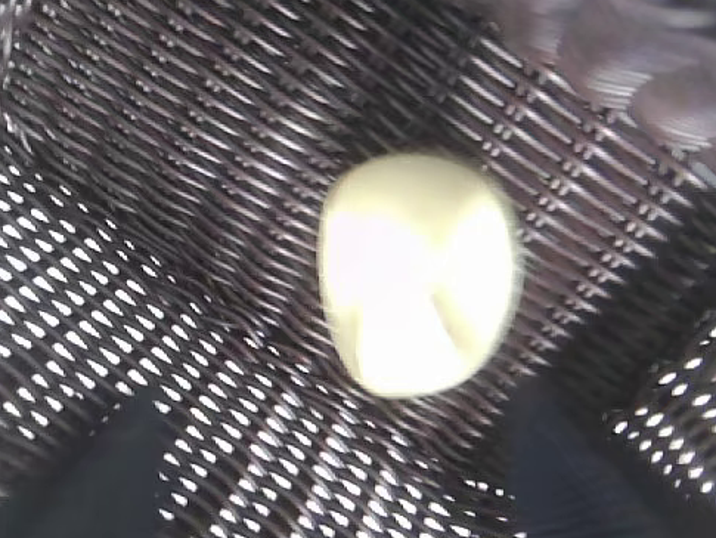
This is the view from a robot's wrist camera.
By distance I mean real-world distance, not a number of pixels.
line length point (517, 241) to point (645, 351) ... 5 centimeters.
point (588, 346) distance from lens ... 23 centimeters.
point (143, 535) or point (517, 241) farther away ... Point (517, 241).
